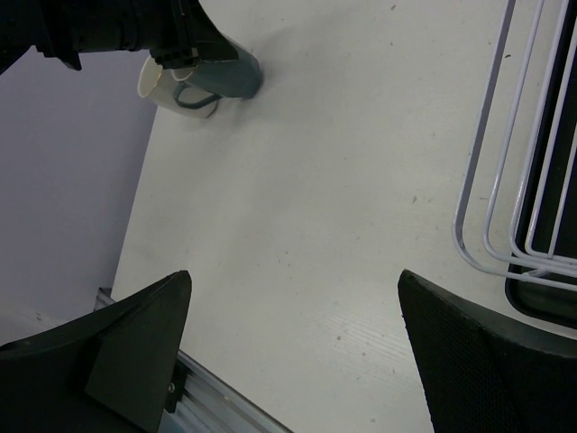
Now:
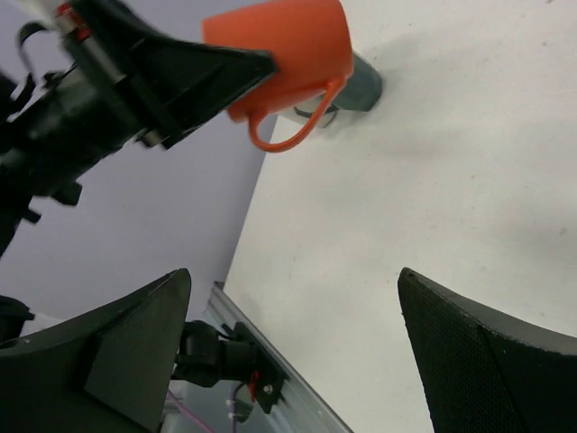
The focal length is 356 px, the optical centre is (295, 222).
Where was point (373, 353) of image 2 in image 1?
[271, 329]
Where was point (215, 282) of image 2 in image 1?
[99, 289]
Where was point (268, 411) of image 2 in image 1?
[172, 410]
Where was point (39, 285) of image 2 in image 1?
out of view
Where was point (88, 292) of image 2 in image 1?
out of view
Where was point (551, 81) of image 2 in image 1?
[398, 75]
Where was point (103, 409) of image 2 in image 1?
on the gripper
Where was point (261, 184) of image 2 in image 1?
[144, 179]
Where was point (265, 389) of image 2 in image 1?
[169, 388]
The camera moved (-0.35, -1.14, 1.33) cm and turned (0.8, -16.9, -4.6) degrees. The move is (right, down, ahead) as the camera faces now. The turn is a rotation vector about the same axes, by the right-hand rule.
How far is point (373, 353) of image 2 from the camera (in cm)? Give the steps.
Same point in image 1: (271, 329)
Lens distortion: small
With the camera's turn undone = (271, 329) rotated by (-0.8, 16.9, 4.6) degrees = (368, 339)
Shift in y = 339 - 353 = -14 px
Pixels from centre = 339 - 222 = 117 px
Depth = (focal length · move down - pixels from centre · move ahead) / shift = (356 · (-1.14) - 117 · 1.33) / (-14) = (-405.84 - 155.61) / (-14) = -561.45 / (-14) = 40.1 cm
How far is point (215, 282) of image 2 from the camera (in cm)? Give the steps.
Same point in image 1: (99, 289)
Lens distortion: small
With the camera's turn undone = (99, 289) rotated by (-0.8, 16.9, 4.6) degrees = (215, 276)
Shift in y = 276 - 282 = -6 px, too small to triangulate
Estimated depth ≈ 87.2 cm
